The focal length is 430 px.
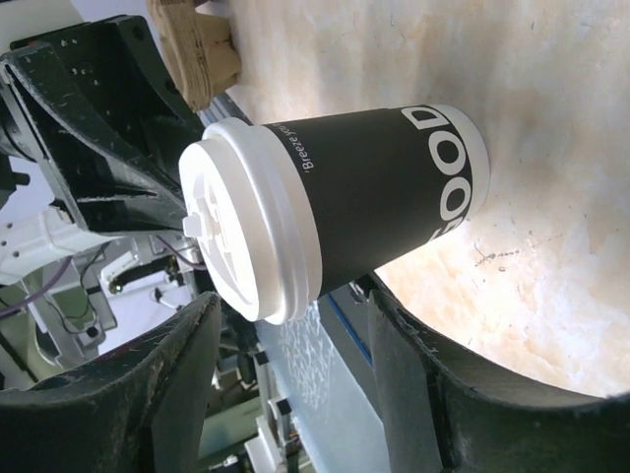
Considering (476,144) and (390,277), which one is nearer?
(476,144)

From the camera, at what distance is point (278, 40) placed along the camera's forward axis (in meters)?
0.370

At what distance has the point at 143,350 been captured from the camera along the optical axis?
0.296ft

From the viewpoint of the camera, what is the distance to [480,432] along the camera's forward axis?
0.189 feet

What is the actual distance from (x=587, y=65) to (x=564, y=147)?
0.094 ft

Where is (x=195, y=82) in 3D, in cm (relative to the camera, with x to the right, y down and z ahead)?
(-13.0, -16.7, 45.8)

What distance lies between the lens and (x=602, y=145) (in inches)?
5.70

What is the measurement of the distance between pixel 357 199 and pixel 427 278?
0.434ft

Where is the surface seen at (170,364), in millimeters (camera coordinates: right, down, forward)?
(-31, 27, 89)

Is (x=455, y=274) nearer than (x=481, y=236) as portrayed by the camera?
No

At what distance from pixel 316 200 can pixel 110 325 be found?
3.169ft

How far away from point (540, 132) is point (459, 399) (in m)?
0.135

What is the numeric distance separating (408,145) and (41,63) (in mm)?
173

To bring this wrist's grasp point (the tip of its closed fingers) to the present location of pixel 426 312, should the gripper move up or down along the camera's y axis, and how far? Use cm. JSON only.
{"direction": "down", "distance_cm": 2.9}

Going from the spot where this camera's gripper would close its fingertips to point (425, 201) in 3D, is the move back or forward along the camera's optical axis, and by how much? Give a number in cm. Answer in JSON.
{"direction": "forward", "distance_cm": 2.5}

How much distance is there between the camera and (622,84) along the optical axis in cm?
13.4

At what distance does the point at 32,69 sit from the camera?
19.2 cm

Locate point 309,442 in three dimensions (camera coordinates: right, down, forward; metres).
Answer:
(-0.010, 0.365, 0.747)

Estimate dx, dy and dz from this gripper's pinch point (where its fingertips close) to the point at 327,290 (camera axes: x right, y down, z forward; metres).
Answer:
(0.012, -0.001, 0.016)

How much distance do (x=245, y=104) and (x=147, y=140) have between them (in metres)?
0.289

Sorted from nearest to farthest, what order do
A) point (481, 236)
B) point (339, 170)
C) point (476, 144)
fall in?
point (339, 170), point (476, 144), point (481, 236)

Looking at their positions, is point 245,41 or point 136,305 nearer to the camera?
point 245,41

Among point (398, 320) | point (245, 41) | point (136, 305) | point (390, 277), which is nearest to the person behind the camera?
point (398, 320)

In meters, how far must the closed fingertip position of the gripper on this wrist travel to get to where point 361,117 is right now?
0.083

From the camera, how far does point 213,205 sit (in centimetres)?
16.7

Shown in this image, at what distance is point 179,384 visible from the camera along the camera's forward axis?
96 millimetres

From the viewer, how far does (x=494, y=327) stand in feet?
0.735
